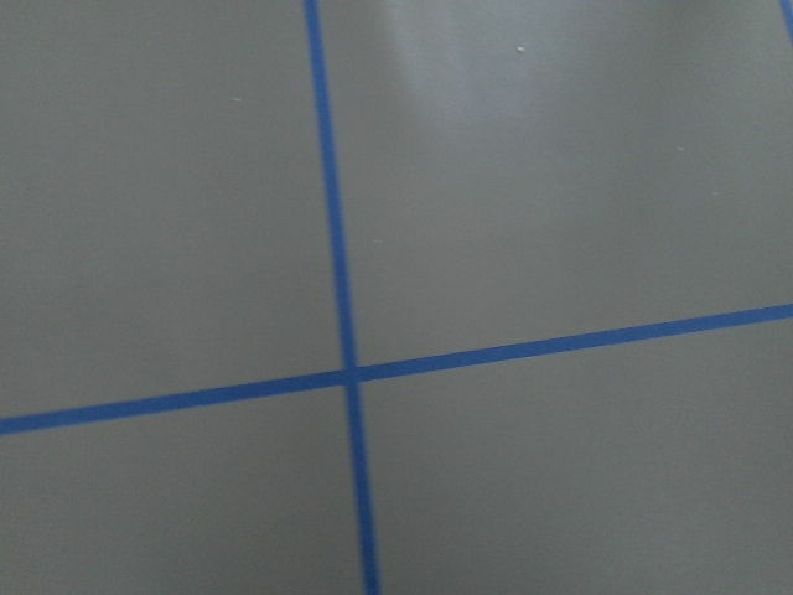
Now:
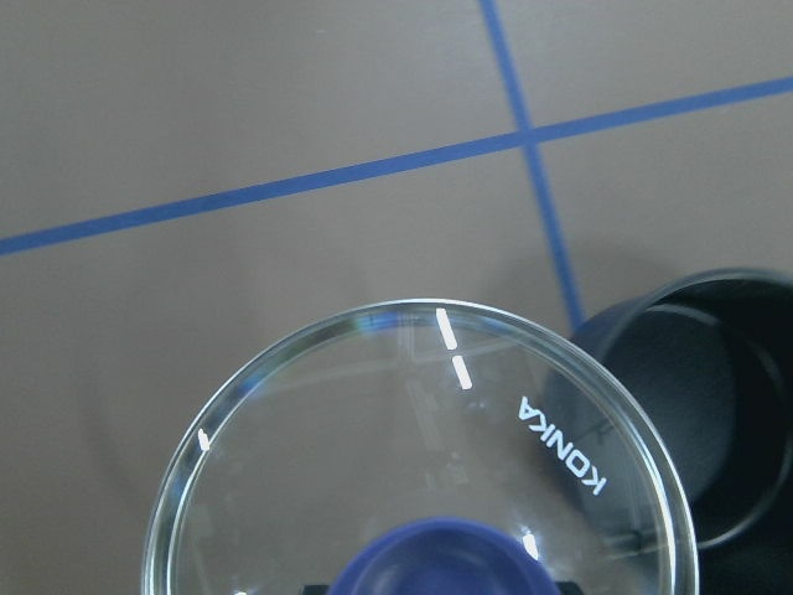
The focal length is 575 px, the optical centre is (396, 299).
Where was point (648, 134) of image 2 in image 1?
out of view
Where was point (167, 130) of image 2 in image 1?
[552, 265]
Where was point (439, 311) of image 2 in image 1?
out of view
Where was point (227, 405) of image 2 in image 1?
out of view
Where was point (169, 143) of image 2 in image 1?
[553, 276]
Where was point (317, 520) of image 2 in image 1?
out of view
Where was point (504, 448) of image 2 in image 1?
out of view
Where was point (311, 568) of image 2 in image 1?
out of view
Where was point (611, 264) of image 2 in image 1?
out of view
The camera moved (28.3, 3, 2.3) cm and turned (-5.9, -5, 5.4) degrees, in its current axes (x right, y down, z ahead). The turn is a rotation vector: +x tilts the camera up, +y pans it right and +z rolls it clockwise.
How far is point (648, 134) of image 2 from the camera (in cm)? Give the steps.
Match in image 1: out of view, so can't triangulate
Estimated depth ≈ 37.5 cm
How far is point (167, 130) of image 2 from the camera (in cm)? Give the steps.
Match in image 1: (552, 265)
Lens distortion: small
With the camera's turn undone = (552, 265) rotated by (5.9, 5, -5.4) degrees = (603, 186)
Parallax in x = 603 − 167 = 436 px
Pixels from centre = 603 − 396 = 207 px
Depth = (focal length × move right − pixels from centre × move ahead) / parallax = (575 × 28.3 − 207 × 2.3) / 436 = (16272.5 − 476.1) / 436 = 15796.4 / 436 = 36.2 cm
